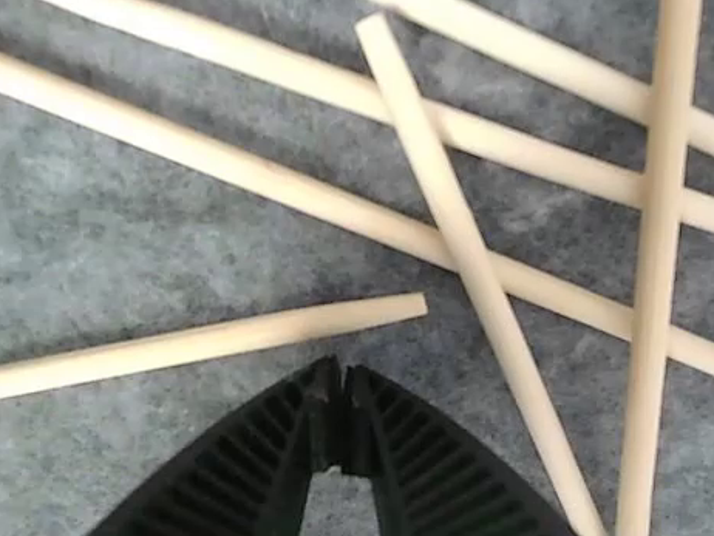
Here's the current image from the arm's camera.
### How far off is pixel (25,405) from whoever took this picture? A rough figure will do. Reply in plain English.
Relative to the camera, pixel (25,405) sits at a depth of 12 cm.

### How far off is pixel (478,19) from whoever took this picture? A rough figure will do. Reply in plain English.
Relative to the camera, pixel (478,19) sits at a depth of 11 cm.

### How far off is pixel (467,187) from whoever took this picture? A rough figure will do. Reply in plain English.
Relative to the camera, pixel (467,187) sits at a depth of 12 cm.

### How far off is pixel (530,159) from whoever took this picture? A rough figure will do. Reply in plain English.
Relative to the camera, pixel (530,159) sits at a depth of 11 cm.

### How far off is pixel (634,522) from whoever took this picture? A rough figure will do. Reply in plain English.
Relative to the camera, pixel (634,522) sits at a depth of 13 cm.

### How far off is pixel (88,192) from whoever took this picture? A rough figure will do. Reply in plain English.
Relative to the camera, pixel (88,192) sits at a depth of 11 cm.

